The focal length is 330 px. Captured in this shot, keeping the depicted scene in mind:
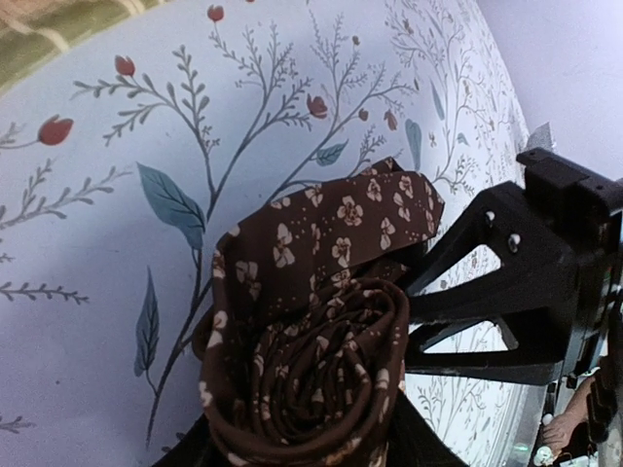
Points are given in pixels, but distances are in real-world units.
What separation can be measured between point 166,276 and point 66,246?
0.029 meters

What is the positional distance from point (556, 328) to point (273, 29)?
0.572 ft

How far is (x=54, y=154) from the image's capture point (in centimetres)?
6.5

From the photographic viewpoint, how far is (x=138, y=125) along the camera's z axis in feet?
0.267

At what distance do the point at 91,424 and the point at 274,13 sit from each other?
15.7 cm

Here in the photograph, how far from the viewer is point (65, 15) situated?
6.4 cm

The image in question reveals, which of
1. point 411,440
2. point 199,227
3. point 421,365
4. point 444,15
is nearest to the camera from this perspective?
point 411,440

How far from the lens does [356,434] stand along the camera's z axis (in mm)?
59

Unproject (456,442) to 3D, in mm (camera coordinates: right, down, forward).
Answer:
(120, 174, 214)

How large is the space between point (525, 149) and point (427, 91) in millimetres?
327

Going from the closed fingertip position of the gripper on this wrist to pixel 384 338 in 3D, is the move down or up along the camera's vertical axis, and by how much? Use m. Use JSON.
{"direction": "up", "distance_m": 0.022}

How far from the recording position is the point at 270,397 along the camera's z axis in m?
0.073

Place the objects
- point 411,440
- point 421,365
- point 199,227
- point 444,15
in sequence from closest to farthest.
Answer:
point 411,440, point 199,227, point 421,365, point 444,15

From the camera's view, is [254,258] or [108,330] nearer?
[108,330]

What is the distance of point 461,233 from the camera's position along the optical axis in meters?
0.135

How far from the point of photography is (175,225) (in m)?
0.088

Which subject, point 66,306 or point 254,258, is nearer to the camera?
point 66,306

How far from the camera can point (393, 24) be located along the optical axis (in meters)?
0.187

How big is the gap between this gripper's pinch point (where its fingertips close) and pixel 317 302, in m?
0.030

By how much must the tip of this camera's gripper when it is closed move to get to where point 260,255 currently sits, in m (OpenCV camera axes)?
(-0.014, -0.044, 0.003)

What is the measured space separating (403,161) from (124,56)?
0.142 metres

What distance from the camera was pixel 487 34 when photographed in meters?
0.406

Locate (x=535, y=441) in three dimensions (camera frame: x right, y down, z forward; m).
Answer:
(0.601, 0.562, 0.609)

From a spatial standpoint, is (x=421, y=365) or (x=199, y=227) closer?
(x=199, y=227)

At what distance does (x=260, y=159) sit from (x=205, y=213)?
0.091 ft

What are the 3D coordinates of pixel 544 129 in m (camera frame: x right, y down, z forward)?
(0.337, -0.141, 0.377)

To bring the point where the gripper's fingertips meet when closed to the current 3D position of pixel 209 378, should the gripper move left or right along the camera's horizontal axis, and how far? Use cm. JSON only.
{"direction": "left", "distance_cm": 2.2}
